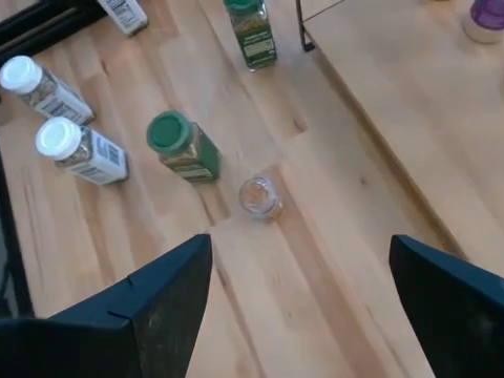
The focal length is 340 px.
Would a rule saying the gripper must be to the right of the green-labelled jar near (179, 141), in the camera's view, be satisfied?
yes

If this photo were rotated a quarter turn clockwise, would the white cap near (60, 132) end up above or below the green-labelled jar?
above

